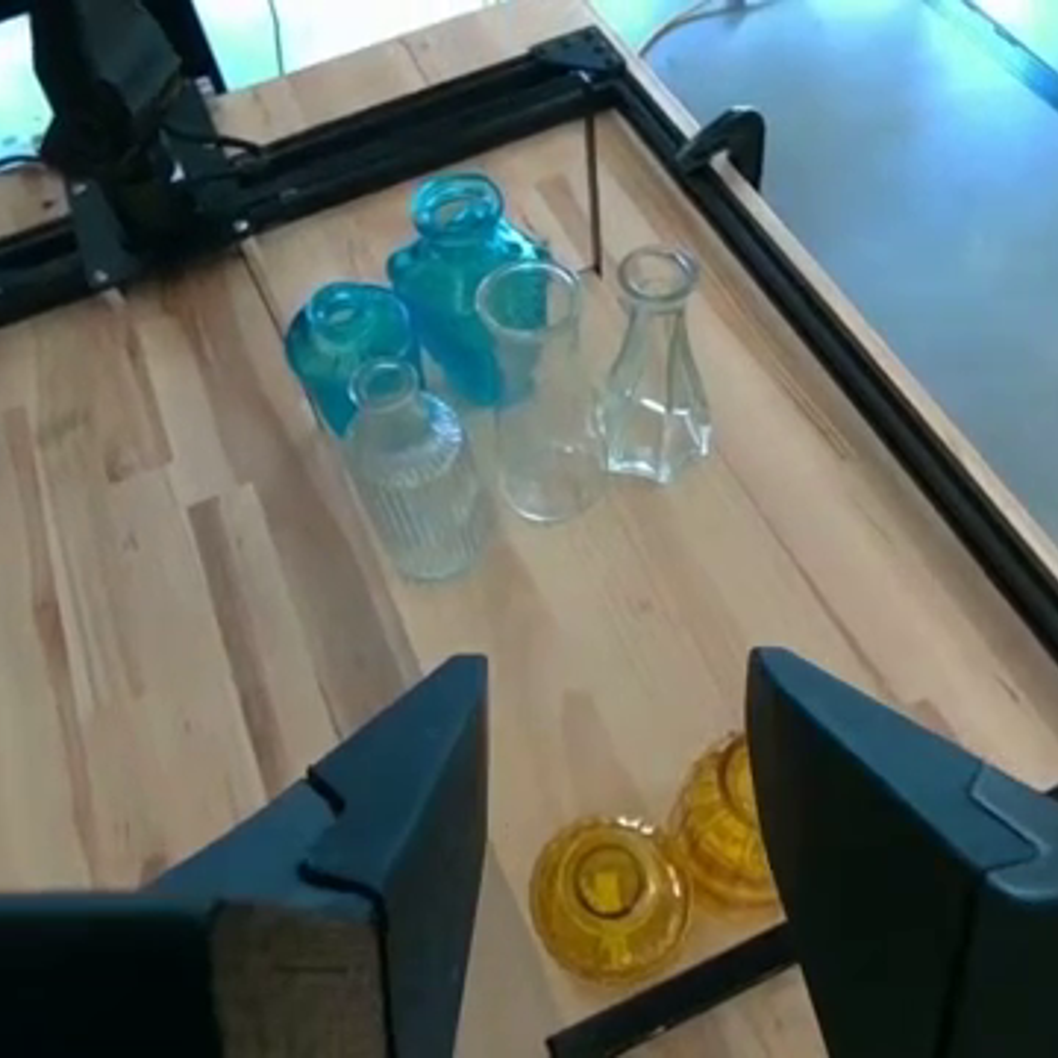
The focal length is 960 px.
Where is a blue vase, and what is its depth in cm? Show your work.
Location: (468, 239)
Endpoints: (435, 359), (493, 184)
Apparent span = sqrt((493 - 435)^2 + (359 - 184)^2) = 184 px
Actual span: about 9.4 cm
Depth = focal length * actual span / apparent span = 960 * 9.4 / 184 = 49.0 cm
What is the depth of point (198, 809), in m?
0.501
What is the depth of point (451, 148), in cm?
73.8
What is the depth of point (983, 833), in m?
0.064
